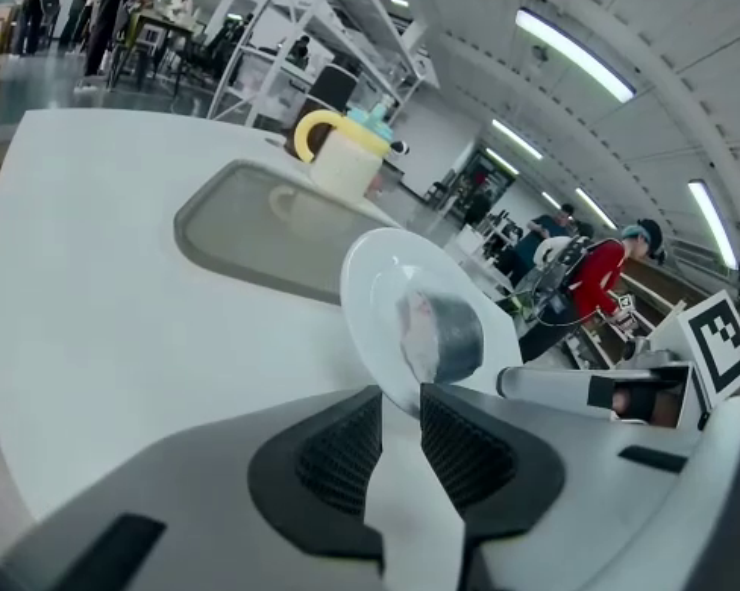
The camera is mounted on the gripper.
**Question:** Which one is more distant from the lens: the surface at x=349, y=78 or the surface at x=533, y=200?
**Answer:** The surface at x=533, y=200.

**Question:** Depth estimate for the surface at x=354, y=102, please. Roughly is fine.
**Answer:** 2.0 meters.

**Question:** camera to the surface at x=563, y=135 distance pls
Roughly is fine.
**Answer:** 2.3 meters.

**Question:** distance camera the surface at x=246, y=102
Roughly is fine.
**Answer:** 1.3 meters.

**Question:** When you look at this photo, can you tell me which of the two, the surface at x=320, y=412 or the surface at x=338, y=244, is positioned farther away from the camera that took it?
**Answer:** The surface at x=338, y=244.

